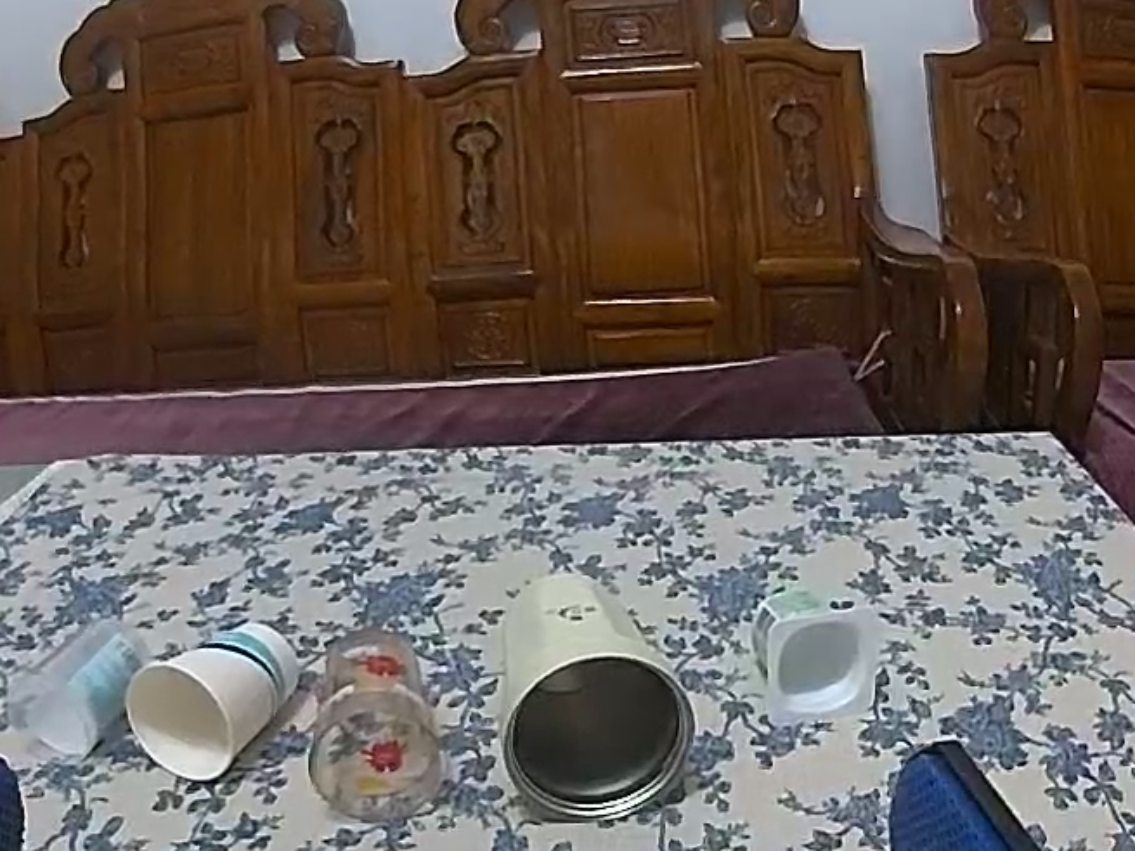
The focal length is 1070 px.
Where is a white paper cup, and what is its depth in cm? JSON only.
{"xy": [200, 702], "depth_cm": 54.0}
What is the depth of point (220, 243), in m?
1.69
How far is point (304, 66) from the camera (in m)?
1.62
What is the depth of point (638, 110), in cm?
152.9
